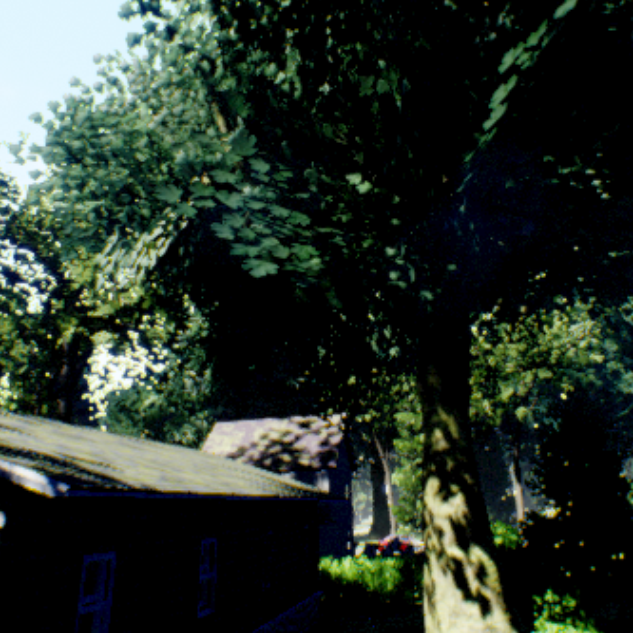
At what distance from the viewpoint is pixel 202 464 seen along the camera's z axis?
787 inches

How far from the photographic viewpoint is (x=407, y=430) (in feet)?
266

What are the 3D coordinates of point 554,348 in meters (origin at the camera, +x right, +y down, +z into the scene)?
(20.19, 2.40, 51.34)

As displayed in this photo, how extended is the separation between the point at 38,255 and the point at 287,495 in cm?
2287

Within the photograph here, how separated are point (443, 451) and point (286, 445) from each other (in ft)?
115

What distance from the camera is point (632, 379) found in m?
74.9

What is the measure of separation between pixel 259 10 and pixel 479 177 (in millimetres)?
4643

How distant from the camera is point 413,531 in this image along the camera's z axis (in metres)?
78.3

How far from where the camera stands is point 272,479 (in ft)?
78.1

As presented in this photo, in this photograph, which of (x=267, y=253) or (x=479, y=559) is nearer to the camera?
(x=267, y=253)

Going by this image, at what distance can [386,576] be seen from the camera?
101ft

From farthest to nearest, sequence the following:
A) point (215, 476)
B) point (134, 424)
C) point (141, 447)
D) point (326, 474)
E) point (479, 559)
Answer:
point (134, 424)
point (326, 474)
point (141, 447)
point (215, 476)
point (479, 559)

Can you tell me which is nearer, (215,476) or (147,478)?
(147,478)

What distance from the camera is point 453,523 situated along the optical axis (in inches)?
630

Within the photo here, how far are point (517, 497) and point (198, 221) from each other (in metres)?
48.5

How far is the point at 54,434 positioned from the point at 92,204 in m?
5.78

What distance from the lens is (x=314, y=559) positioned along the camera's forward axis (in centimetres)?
2675

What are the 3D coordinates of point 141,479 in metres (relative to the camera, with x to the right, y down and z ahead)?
(-2.96, 2.68, 11.25)

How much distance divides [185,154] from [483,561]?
12165 millimetres

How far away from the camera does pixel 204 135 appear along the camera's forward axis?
624 inches

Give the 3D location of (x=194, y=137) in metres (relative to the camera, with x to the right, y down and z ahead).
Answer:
(-3.16, -4.76, 15.60)

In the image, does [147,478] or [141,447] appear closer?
[147,478]

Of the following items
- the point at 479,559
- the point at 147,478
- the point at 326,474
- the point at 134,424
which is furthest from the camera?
the point at 134,424
